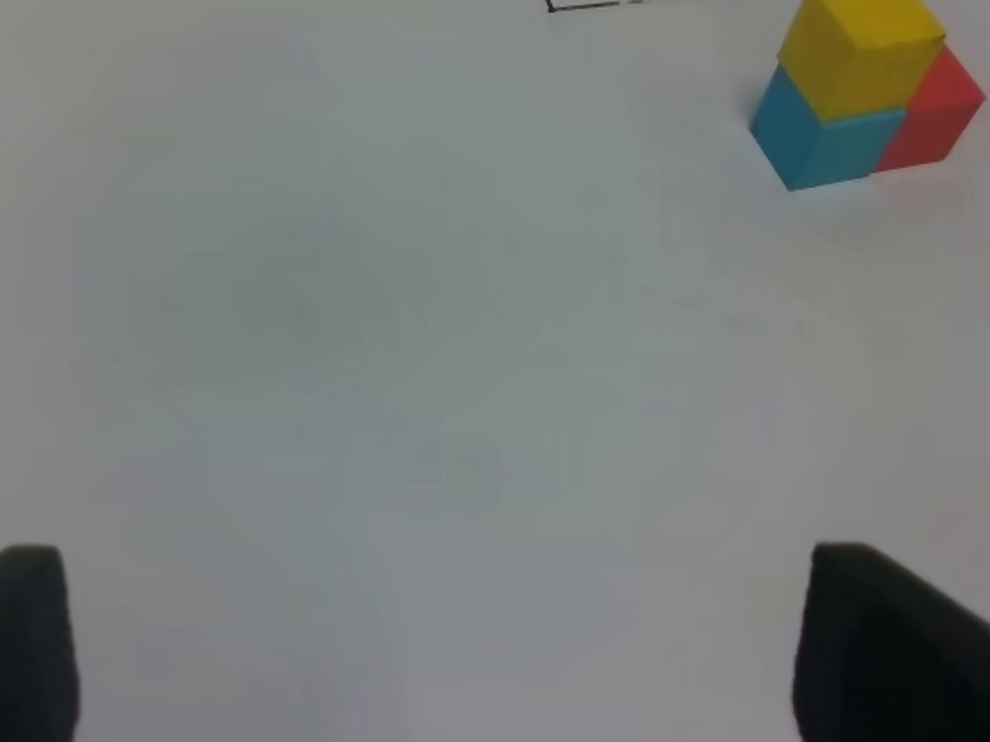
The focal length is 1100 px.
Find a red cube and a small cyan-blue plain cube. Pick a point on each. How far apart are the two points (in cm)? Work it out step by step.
Red cube: pixel (947, 99), depth ≈ 45.2 cm
Small cyan-blue plain cube: pixel (810, 150), depth ≈ 45.2 cm
Offset in the image plane ≈ 5.8 cm
Depth offset = 45.2 − 45.2 = 0.0 cm
Total distance = √(offset in the image plane² + depth offset²) = √(5.8² + 0.0²) = 5.8 cm
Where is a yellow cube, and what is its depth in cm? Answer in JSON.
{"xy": [863, 44], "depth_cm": 40.9}
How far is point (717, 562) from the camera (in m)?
0.363
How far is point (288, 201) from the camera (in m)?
0.431
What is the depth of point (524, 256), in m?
0.429
